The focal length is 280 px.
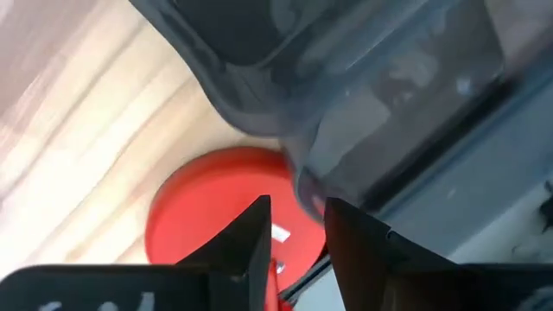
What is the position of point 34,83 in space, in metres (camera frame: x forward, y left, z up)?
(0.166, 0.144, 0.044)

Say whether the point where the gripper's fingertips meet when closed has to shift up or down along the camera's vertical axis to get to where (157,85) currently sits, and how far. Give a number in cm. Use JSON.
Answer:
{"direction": "up", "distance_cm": 6.6}

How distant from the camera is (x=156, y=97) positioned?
0.19 m

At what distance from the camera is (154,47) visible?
0.17 meters

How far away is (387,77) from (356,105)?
0.107ft

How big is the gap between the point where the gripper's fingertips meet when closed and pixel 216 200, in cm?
11.2

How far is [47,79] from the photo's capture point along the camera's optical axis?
16.6 centimetres

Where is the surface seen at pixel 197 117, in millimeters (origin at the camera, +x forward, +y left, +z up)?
(199, 55, 28)

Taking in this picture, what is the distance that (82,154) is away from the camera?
0.625 ft

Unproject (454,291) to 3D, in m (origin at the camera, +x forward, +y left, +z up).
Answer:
(0.042, -0.027, -0.020)

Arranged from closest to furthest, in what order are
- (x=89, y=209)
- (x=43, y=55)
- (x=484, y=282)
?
(x=484, y=282), (x=43, y=55), (x=89, y=209)

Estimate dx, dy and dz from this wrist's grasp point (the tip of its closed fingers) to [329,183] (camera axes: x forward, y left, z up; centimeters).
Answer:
(13.9, -3.7, -0.5)

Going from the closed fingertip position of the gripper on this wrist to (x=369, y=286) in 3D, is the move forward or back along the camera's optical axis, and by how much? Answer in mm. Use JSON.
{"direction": "back", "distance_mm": 41}

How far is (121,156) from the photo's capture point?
0.20 m

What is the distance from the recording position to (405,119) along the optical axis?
9.49 inches

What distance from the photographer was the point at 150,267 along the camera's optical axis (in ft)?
0.12

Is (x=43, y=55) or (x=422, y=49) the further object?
(x=422, y=49)

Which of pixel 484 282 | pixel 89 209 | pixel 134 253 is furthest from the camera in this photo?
pixel 134 253

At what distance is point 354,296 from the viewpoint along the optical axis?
3.04 inches

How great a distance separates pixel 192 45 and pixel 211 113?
0.05 metres

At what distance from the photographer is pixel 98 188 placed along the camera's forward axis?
20.4cm

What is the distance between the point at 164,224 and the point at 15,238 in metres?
0.11

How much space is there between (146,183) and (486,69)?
0.30 metres

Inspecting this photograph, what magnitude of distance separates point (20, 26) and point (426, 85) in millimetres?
278

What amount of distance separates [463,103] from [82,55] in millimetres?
296

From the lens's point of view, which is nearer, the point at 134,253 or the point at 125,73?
the point at 125,73

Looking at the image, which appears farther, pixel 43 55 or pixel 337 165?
pixel 337 165
